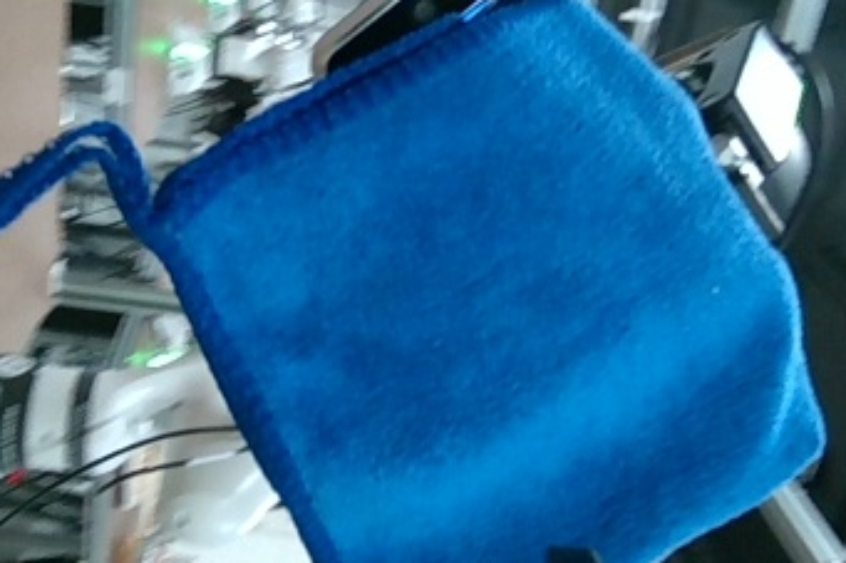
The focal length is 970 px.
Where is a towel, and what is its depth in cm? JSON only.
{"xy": [512, 355], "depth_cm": 18.4}
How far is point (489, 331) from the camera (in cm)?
18.5
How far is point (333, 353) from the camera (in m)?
0.184
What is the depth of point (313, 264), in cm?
18.7
